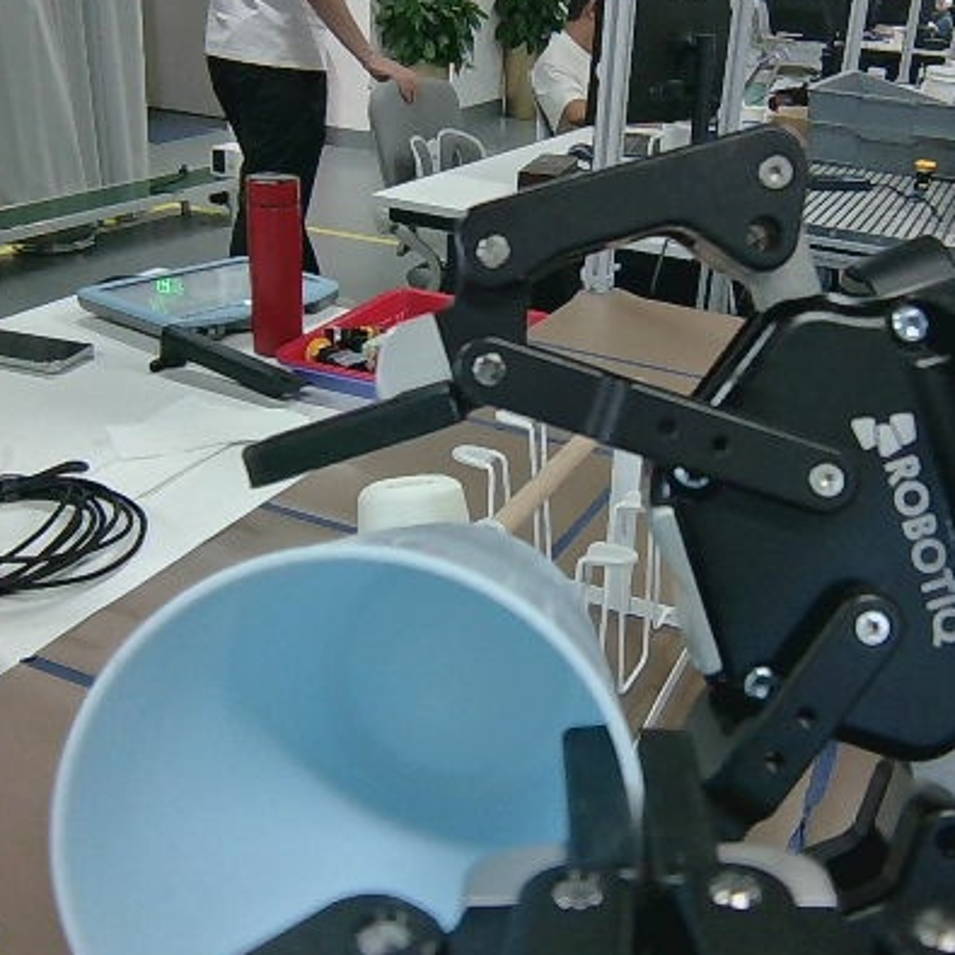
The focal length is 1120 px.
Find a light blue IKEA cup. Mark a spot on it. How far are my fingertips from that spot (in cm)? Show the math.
Where the fingertips would meet: pixel (644, 798), depth: about 16.0 cm
Light blue IKEA cup: pixel (334, 724), depth: about 20.4 cm
Ahead = object depth - fingertip depth = 20.4 - 16.0 = 4.4 cm
Right of the fingertips: about -5.3 cm
Down from the fingertips: about 0.2 cm
Total distance = sqrt(ahead^2 + right^2 + down^2) = sqrt(4.4^2 + (-5.3)^2 + 0.2^2) = 6.9 cm
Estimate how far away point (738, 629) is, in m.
0.19
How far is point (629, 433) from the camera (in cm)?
18.1
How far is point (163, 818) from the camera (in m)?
0.17
